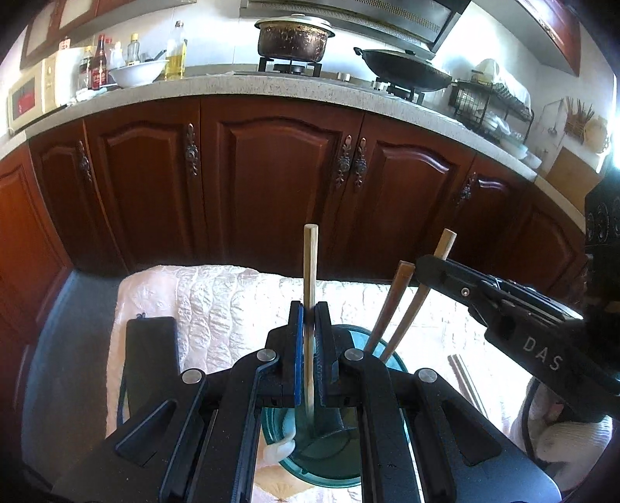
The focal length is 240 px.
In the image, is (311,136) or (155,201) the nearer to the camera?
(311,136)

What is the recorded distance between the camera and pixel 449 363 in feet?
0.96

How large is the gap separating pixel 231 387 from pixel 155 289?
0.28 meters

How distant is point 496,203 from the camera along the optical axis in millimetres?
691

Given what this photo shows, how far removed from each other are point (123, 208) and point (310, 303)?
787 millimetres

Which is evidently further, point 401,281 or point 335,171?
point 335,171

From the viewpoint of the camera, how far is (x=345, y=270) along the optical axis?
0.87 meters

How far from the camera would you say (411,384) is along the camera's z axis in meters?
0.07

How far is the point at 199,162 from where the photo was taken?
54.8 centimetres

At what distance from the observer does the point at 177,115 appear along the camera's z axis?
449 mm

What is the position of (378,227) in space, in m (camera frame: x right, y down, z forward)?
(0.232, -0.084, 0.742)

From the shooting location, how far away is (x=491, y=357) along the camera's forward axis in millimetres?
301

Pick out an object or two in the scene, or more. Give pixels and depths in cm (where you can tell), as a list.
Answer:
- white quilted cloth (217, 298): 27.6 cm
- teal glass cup (329, 461)
- darker stick (391, 302): 15.1 cm
- pale wooden chopstick (310, 271): 12.1 cm

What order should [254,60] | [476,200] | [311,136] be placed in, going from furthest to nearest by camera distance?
[254,60] → [476,200] → [311,136]

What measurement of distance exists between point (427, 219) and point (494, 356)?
532 millimetres

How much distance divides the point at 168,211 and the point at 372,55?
0.83 meters

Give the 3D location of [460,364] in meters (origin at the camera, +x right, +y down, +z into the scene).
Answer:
(0.245, 0.177, 0.291)

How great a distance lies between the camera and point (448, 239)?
0.417ft
